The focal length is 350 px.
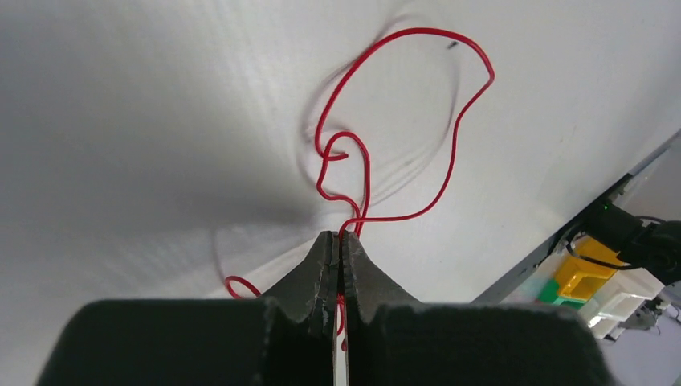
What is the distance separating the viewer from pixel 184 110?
9.3 centimetres

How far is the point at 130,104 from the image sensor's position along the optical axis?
0.085 metres

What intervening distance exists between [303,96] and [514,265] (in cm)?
43.9

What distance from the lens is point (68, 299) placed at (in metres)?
0.107

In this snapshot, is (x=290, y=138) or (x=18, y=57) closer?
(x=18, y=57)

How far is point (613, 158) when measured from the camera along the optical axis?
43.0 centimetres

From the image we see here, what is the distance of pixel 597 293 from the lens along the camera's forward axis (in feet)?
2.738

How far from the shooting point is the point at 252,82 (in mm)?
100

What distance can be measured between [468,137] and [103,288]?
17.7 centimetres

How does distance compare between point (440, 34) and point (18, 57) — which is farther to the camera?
point (440, 34)

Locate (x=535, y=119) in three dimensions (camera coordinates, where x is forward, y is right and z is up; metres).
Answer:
(0.226, 0.123, 0.051)

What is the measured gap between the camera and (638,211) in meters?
0.818

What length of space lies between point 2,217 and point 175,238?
0.043 m

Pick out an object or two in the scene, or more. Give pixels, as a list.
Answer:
- red cables (366, 186)

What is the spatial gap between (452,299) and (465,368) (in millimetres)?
375

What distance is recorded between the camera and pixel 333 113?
12.5 centimetres

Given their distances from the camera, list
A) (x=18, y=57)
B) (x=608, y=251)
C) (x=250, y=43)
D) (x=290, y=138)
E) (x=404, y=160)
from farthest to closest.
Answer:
1. (x=608, y=251)
2. (x=404, y=160)
3. (x=290, y=138)
4. (x=250, y=43)
5. (x=18, y=57)

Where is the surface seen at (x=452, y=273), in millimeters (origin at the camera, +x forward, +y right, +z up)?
(320, 98, -70)
